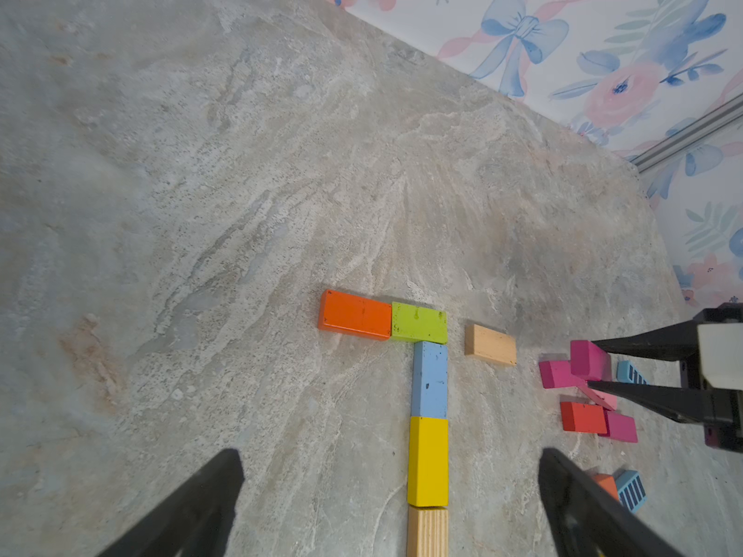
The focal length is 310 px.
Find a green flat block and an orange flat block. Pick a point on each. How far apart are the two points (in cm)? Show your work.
Green flat block: pixel (419, 324), depth ≈ 28.3 cm
Orange flat block: pixel (355, 314), depth ≈ 25.7 cm
Offset in the image plane ≈ 5.6 cm
Depth offset = 28.3 - 25.7 = 2.6 cm
Distance = sqrt(offset in the image plane^2 + depth offset^2) = sqrt(5.6^2 + 2.6^2) = 6.2 cm
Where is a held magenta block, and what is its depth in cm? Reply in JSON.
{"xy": [586, 359], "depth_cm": 27.2}
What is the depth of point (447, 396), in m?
0.293
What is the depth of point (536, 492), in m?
0.307
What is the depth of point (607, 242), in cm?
53.4
